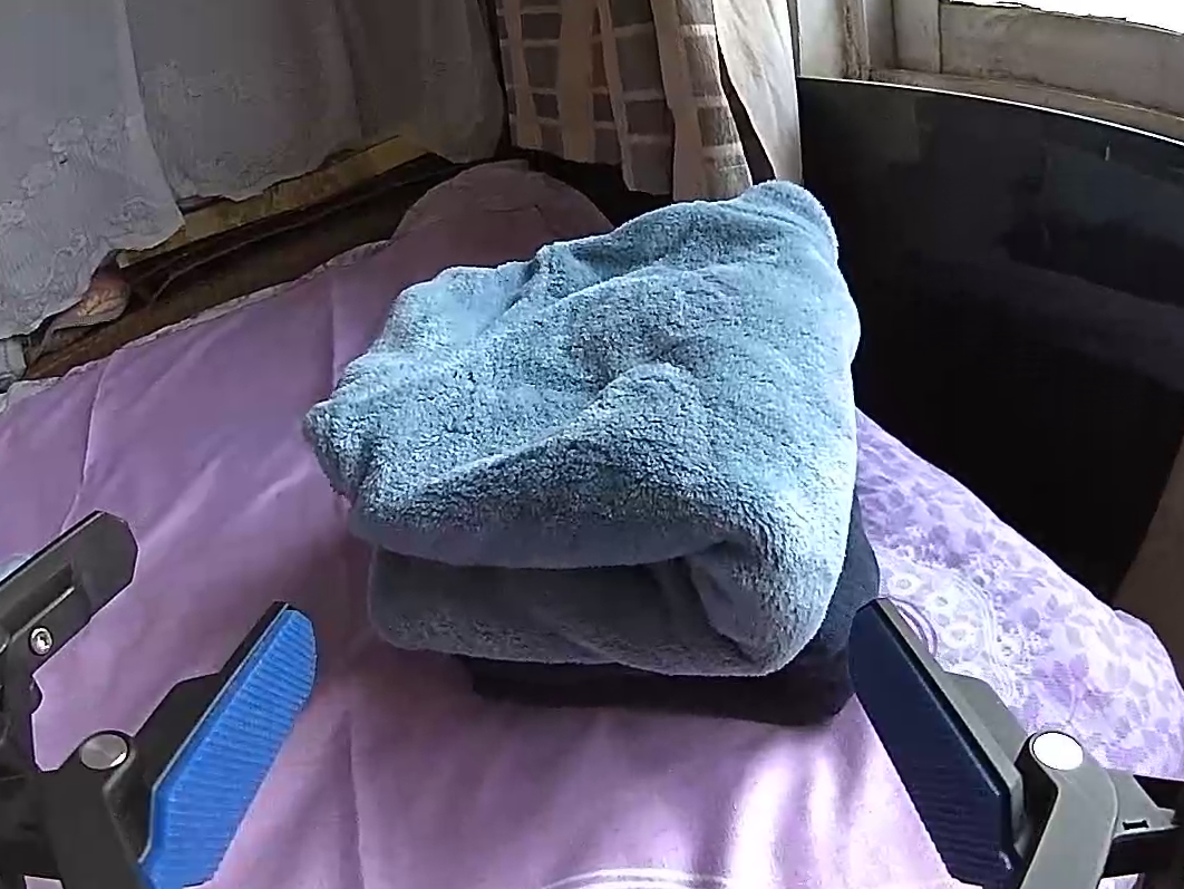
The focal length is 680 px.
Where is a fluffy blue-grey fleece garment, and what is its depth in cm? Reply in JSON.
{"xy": [589, 450], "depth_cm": 19.4}
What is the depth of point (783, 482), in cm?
18.5
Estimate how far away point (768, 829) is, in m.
0.201
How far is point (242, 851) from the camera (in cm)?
21.2
